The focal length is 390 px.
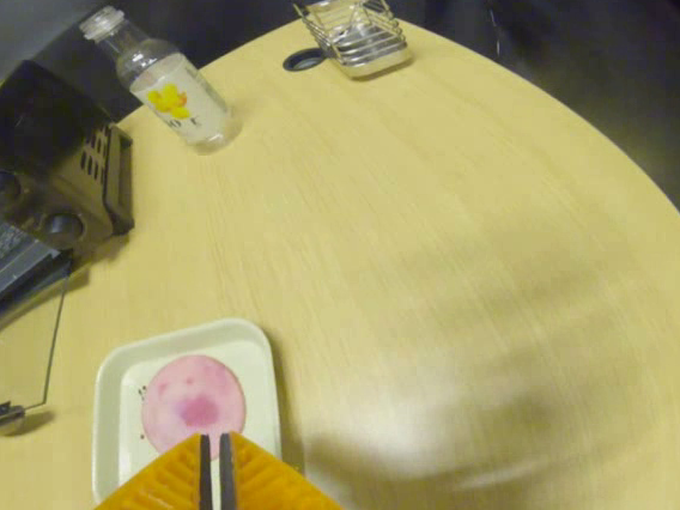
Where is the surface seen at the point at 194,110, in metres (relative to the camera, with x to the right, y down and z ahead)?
(-0.119, -0.151, 0.307)

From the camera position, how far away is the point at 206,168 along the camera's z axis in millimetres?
345

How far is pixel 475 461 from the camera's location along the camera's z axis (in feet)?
0.515

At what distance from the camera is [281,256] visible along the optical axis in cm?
26.1

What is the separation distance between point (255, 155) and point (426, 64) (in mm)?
199

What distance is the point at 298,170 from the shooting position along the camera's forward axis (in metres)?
0.300

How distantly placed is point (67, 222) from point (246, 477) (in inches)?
11.50

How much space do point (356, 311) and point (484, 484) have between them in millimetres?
133

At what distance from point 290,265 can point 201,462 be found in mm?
166

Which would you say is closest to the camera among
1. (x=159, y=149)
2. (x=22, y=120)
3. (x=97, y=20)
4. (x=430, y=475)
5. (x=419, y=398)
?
(x=430, y=475)

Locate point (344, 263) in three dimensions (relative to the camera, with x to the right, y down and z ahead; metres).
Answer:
(0.003, 0.006, 0.242)

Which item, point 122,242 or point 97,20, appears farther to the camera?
point 122,242

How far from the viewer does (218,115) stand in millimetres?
328

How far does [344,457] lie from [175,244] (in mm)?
233

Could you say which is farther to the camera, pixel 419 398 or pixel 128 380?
pixel 128 380

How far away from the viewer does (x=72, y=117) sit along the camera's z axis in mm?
333

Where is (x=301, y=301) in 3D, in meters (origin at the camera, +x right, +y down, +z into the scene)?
(-0.024, 0.032, 0.238)

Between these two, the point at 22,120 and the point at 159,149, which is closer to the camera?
the point at 22,120

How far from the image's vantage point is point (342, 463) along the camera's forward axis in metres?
0.175

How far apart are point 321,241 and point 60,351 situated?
0.899ft

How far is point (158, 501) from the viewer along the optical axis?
0.078 meters

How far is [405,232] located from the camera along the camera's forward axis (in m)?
0.241

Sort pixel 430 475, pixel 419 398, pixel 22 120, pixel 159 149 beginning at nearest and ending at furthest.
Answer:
1. pixel 430 475
2. pixel 419 398
3. pixel 22 120
4. pixel 159 149
